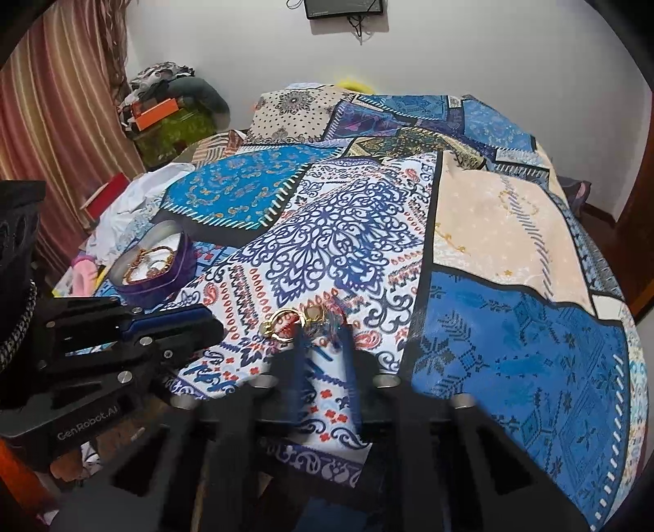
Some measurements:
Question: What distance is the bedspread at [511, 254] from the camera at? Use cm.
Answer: 15.2 centimetres.

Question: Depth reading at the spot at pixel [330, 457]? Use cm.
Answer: 7.2 centimetres.

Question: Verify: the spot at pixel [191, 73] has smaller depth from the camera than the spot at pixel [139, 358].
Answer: No.

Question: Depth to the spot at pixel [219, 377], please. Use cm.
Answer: 11.0 centimetres.

